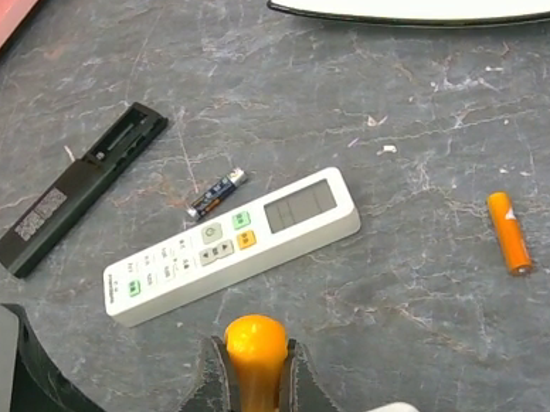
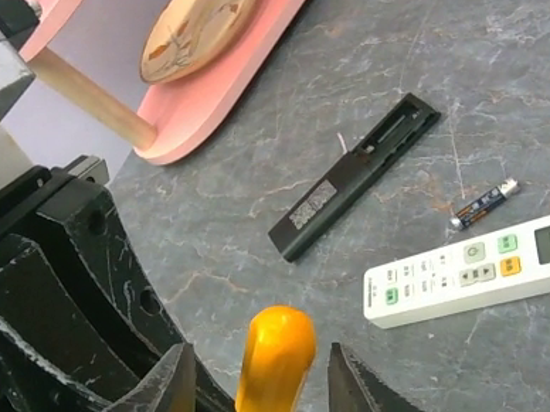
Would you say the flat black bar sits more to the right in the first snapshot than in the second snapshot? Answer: no
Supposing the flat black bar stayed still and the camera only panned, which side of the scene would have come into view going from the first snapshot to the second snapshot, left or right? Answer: left
